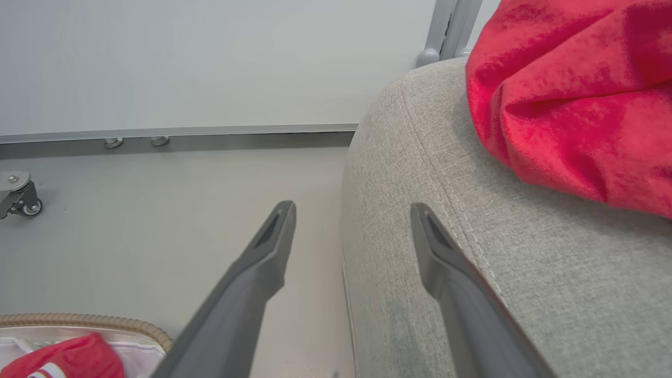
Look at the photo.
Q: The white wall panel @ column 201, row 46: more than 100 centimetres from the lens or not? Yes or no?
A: no
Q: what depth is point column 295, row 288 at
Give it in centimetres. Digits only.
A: 45.8
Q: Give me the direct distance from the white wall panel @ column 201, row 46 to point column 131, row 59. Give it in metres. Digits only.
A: 0.123
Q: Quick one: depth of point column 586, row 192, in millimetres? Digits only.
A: 116
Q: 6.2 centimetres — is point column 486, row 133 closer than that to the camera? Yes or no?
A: no
